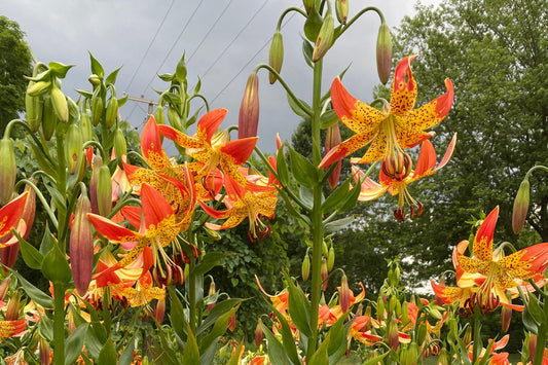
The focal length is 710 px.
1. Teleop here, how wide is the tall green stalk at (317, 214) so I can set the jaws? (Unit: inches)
The tall green stalk at (317, 214) has a width of 0.4 inches.
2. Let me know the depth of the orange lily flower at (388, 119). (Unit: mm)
The orange lily flower at (388, 119) sits 866 millimeters from the camera.
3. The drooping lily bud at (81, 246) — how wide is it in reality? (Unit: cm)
The true width of the drooping lily bud at (81, 246) is 2.4 centimeters.
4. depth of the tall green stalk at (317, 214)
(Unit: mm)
The tall green stalk at (317, 214) appears at a camera distance of 800 millimeters.
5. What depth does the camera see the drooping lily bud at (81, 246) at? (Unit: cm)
The drooping lily bud at (81, 246) appears at a camera distance of 73.9 centimeters.
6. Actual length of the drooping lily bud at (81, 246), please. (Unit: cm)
In the real world, the longest dimension of the drooping lily bud at (81, 246) is about 10.4 centimeters.
